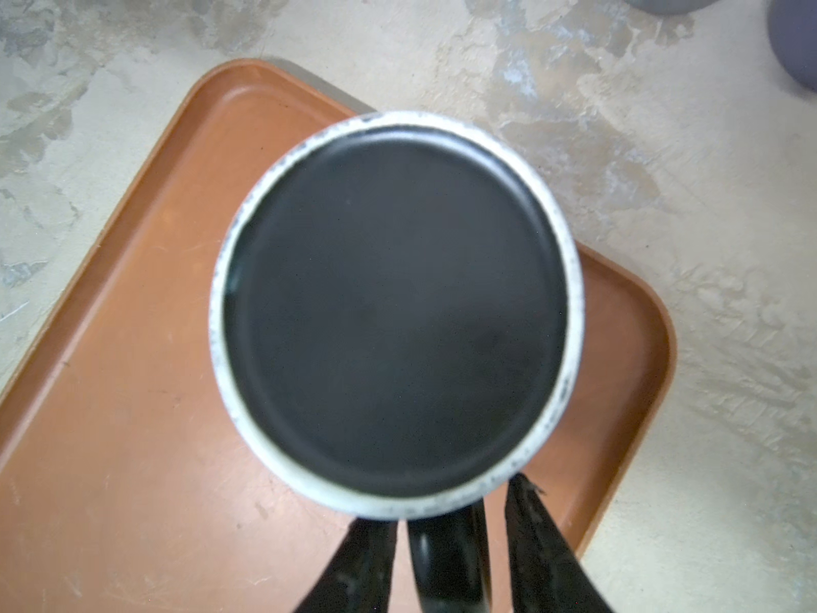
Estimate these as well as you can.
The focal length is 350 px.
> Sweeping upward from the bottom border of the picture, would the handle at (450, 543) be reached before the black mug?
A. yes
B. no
A. yes
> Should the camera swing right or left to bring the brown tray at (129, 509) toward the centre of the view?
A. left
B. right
A. left
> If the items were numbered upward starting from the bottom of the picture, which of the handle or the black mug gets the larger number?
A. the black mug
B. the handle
A. the black mug
